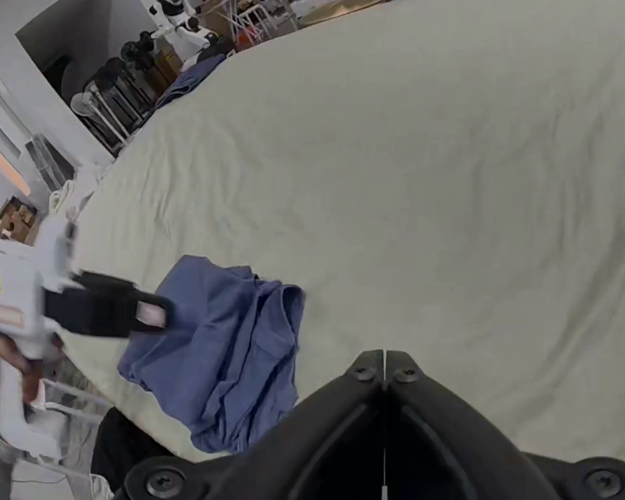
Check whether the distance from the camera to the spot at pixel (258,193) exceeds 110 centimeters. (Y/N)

N

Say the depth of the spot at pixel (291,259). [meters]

0.366 meters

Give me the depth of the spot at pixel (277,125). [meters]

0.556 meters

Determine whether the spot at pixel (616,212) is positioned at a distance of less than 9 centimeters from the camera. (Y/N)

N

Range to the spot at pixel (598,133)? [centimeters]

22.9 centimeters

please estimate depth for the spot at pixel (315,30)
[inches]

33.9 inches

